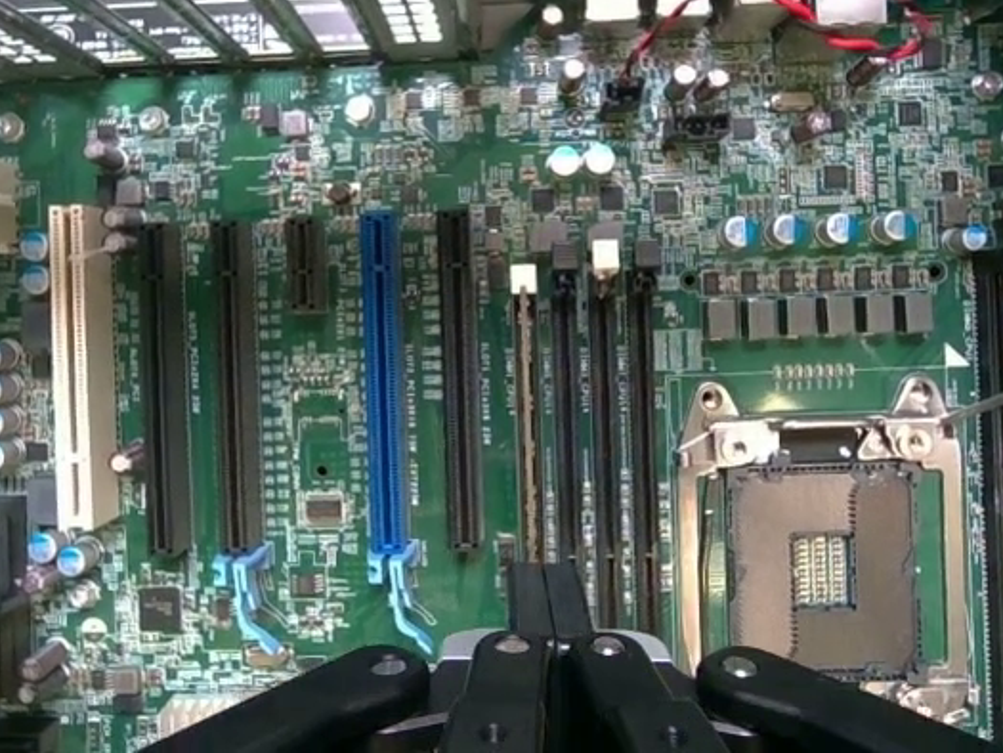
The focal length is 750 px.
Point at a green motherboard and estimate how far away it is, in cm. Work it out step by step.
Position in the image: (333, 260)
Edges: (27, 388), (972, 367)
Size in pixels = √((972 − 27)² + (388 − 367)²) = 945 px
Physical size ≈ 26.2 cm
Depth = focal length × physical size / size in pixels = 750 × 26.2 / 945 = 20.8 cm
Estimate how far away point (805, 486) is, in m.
0.202
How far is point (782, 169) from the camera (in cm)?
20.5
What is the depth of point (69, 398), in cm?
19.6
